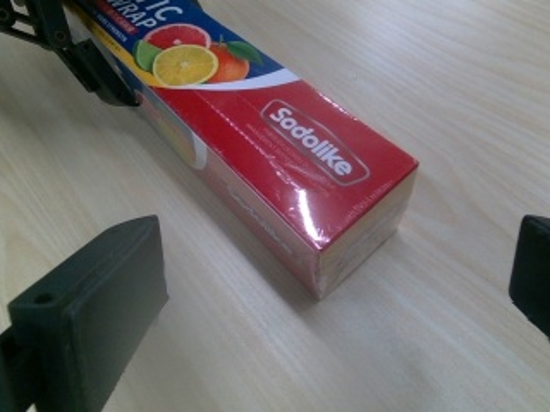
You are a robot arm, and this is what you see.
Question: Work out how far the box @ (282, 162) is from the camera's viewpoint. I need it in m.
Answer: 0.139

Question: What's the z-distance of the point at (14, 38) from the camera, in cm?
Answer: 28.9

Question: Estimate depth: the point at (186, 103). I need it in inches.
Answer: 6.3

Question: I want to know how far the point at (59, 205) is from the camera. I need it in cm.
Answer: 20.2

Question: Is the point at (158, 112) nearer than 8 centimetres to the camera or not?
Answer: No

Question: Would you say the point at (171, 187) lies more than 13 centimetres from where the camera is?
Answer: Yes

